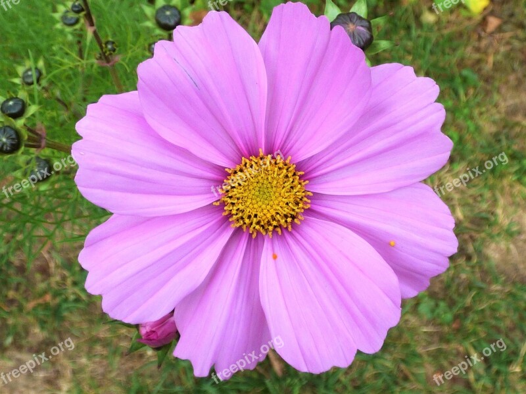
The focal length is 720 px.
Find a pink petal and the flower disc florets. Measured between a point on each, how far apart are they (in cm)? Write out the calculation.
Pink petal: at (327, 295), depth ≈ 14.1 cm
Flower disc florets: at (265, 195), depth ≈ 14.7 cm
Difference in the image plane ≈ 2.3 cm
Depth difference = 14.7 − 14.1 = 0.6 cm
Distance = √(difference in the image plane² + depth difference²) = √(2.3² + 0.6²) = 2.4 cm
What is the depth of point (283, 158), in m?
0.149
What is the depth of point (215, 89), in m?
0.137
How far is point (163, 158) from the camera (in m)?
0.138
